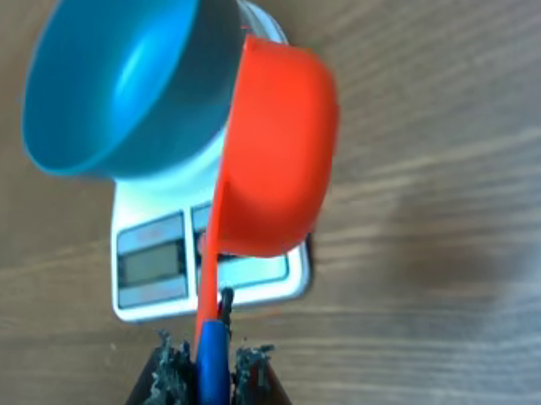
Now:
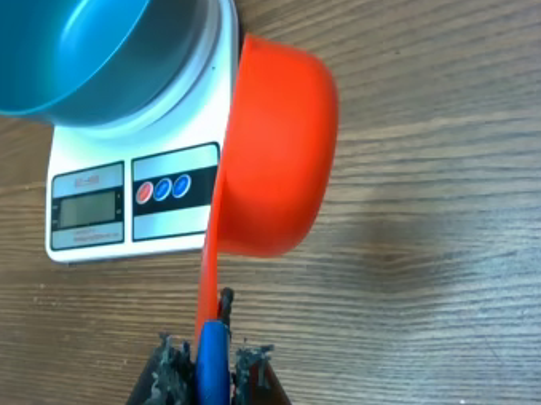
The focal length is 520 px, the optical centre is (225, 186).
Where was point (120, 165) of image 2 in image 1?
[180, 215]
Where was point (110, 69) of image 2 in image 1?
[153, 116]
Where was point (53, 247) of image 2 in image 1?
[120, 306]
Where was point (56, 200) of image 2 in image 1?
[121, 256]
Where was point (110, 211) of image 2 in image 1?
[173, 264]
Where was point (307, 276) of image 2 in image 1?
[390, 326]
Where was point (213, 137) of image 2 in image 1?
hidden
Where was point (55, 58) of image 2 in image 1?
[113, 114]
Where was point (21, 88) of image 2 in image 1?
[80, 147]
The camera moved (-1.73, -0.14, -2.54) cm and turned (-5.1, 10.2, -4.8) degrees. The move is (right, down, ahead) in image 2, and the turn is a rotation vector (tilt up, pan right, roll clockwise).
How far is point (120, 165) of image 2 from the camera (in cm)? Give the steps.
Match in image 1: (180, 215)
Lens distortion: small
Corrected for the turn = (180, 215) rotated by (5.1, -10.2, 4.8) degrees = (84, 161)
Parallax in x = 84 - 120 = -36 px
Pixels from centre = 84 - 225 = -141 px
Depth = (focal length * move right - pixels from centre * move ahead) / parallax = (520 * (-1.73) - (-141) * (-2.54)) / (-36) = (-899.6 - 358.14) / (-36) = -1257.74 / (-36) = 34.9 cm
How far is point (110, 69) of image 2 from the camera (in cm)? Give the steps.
Match in image 1: (153, 116)
Lens distortion: small
Corrected for the turn = (153, 116) rotated by (5.1, -10.2, 4.8) degrees = (62, 54)
Parallax in x = 62 - 110 = -48 px
Pixels from centre = 62 - 225 = -163 px
Depth = (focal length * move right - pixels from centre * move ahead) / parallax = (520 * (-1.73) - (-163) * (-2.54)) / (-48) = (-899.6 - 414.02) / (-48) = -1313.62 / (-48) = 27.4 cm
